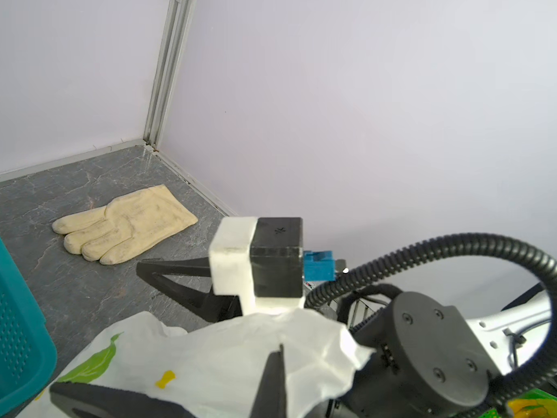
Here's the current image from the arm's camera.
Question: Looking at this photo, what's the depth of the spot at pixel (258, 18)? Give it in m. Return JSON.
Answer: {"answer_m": 0.592}

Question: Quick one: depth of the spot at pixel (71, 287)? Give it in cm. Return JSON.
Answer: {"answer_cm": 44.7}

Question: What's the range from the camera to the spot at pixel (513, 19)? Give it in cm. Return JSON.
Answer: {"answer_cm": 44.1}

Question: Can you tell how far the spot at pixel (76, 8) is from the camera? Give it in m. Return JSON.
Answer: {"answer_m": 0.483}

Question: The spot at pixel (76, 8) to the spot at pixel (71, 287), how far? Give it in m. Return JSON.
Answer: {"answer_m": 0.448}

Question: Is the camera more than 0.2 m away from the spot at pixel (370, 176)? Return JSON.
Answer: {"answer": true}

